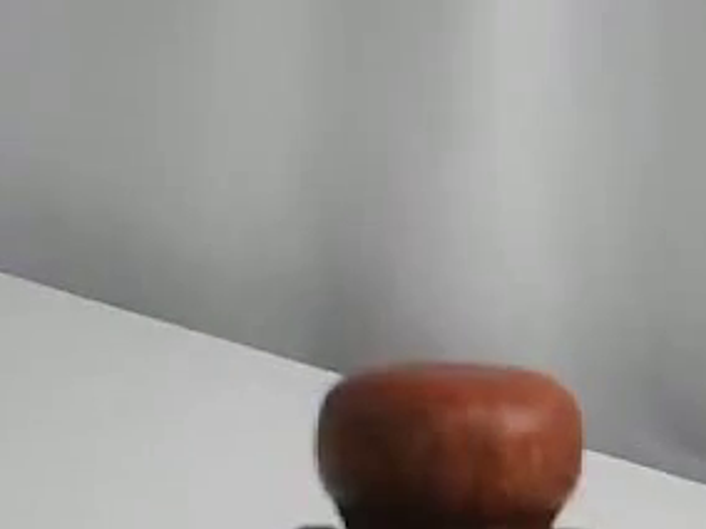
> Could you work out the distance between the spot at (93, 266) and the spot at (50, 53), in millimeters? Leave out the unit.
151
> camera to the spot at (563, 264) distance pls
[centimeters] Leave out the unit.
69.4
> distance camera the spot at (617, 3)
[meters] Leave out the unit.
0.644
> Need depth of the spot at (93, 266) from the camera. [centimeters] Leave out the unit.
89.9
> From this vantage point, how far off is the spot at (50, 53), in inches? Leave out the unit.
34.1
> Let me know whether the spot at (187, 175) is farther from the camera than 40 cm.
Yes
